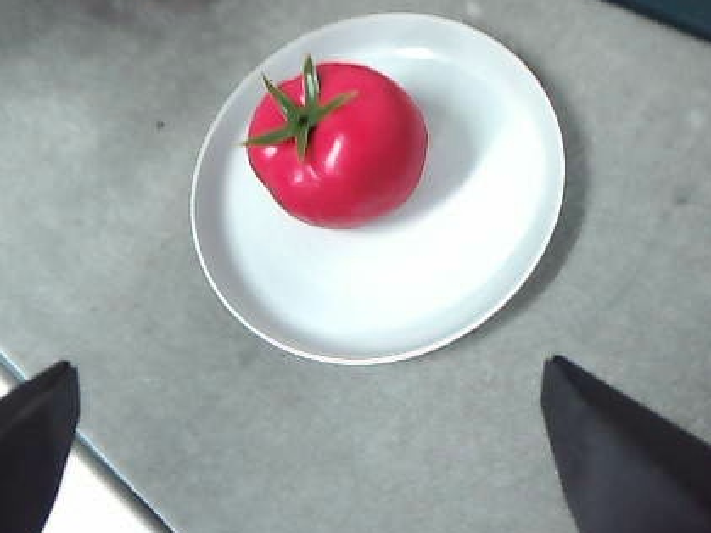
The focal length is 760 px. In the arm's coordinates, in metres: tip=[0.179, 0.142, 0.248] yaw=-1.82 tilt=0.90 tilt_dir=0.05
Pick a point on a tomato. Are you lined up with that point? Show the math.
Tomato: at (340, 146)
Spot straight below the gripper: (501, 516)
Error right in the picture ~ -0.045 m
Error up in the picture ~ 0.143 m
Picture right, in the arm's axes = (cos(yaw), sin(yaw)) = (cos(-1.82), sin(-1.82)) = (-0.247, -0.969)
Picture up, in the arm's axes = (-sin(yaw), cos(yaw)) = (0.969, -0.247)
Move = error right * picture right + error up * picture up = -0.045 * (-0.247, -0.969) + 0.143 * (0.969, -0.247) = (0.150, 0.008) m
Target = tip + move = (0.179, 0.142) + (0.150, 0.008) = (0.329, 0.150) m
Length of the move = sqrt(0.150**2 + 0.008**2) = 0.150 m
Lined up (within 0.02 m)? 0.150 >= 0.02, so no
